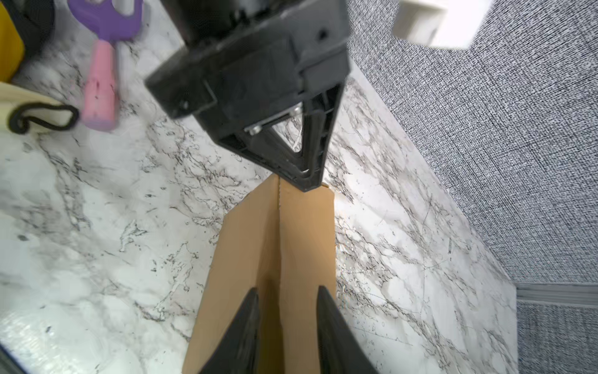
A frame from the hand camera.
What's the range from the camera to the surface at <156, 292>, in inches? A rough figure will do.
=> 8
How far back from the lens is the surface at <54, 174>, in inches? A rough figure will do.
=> 8
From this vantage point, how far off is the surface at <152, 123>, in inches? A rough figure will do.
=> 10
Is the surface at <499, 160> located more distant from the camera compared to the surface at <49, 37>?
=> yes
